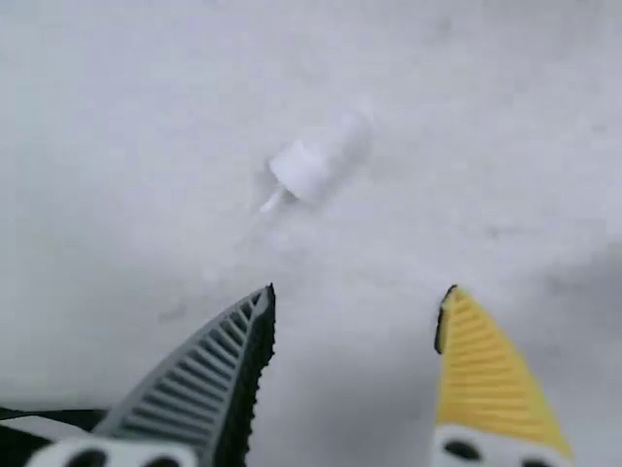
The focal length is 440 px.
If you measured from the camera, would the point at (x=58, y=116) or the point at (x=202, y=408) be closer?
Answer:
The point at (x=202, y=408)
What's the camera's distance to the point at (x=33, y=131)? No need to be exact. Don't use digits.
Answer:
Two hundred one millimetres
which one is more distant the point at (x=78, y=381) or the point at (x=238, y=119)
Answer:
The point at (x=78, y=381)
